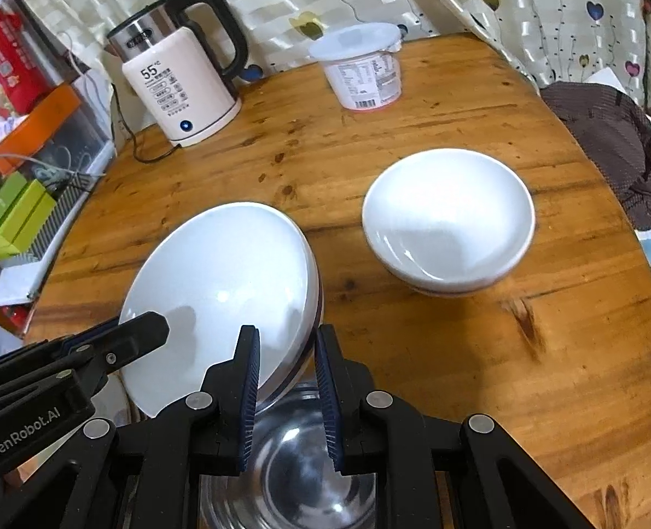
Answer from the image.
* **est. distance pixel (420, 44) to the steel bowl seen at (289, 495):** 0.637 m
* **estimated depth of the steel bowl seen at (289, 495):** 0.180 m
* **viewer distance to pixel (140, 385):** 0.138 m
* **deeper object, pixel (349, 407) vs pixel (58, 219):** Pixel (58, 219)
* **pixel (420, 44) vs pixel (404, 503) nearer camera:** Pixel (404, 503)
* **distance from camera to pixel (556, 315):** 0.195 m
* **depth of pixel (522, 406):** 0.172 m
